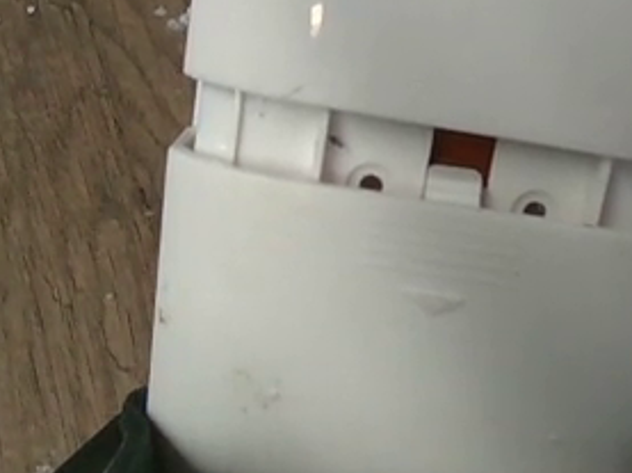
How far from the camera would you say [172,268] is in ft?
0.288

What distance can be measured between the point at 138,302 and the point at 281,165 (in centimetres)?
20.3

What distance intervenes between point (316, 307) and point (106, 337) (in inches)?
7.86

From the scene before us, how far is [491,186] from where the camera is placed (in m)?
0.081

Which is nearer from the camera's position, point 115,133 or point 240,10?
point 240,10

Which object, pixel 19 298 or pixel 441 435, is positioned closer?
pixel 441 435

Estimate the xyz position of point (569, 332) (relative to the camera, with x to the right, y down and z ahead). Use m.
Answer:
(0.024, 0.009, 0.082)

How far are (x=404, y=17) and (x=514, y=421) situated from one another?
1.53 inches

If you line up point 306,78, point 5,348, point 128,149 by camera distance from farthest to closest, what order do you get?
point 128,149
point 5,348
point 306,78

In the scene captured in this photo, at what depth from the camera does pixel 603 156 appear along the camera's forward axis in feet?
0.253

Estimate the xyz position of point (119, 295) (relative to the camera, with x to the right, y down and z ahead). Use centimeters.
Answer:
(-5.7, 1.7, 27.8)

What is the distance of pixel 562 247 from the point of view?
0.262 feet

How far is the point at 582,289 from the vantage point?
81 millimetres

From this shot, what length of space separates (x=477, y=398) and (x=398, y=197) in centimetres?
2.0

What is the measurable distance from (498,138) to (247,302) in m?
0.028

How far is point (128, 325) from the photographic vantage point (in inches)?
10.85

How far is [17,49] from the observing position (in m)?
0.299

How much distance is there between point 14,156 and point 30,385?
2.77 inches

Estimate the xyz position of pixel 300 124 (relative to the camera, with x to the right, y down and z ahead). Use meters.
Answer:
(-0.001, -0.010, 0.081)

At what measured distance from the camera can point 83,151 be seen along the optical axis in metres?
0.291

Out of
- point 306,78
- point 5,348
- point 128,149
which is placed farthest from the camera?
point 128,149

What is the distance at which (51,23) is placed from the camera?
0.305 metres

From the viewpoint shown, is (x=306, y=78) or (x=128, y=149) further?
(x=128, y=149)
